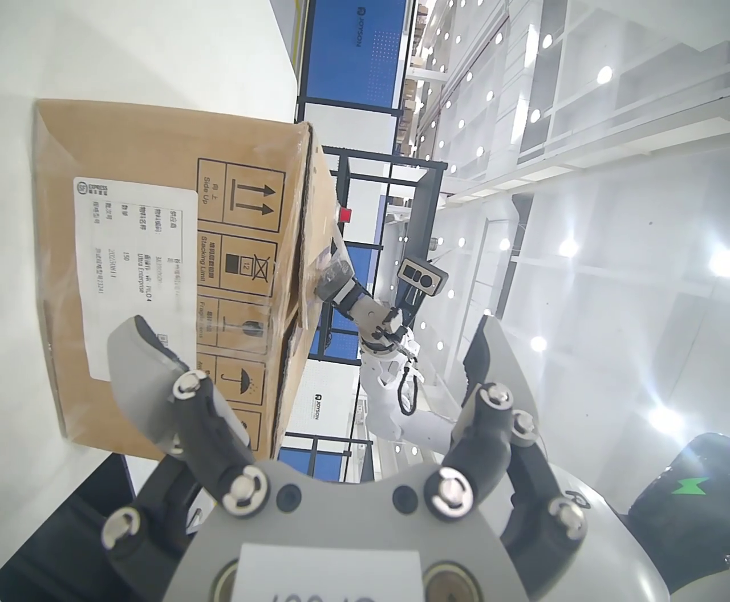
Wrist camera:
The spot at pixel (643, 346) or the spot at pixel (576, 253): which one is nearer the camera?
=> the spot at pixel (643, 346)
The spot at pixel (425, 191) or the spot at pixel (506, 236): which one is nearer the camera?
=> the spot at pixel (425, 191)
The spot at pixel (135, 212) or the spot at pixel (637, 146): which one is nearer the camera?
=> the spot at pixel (135, 212)
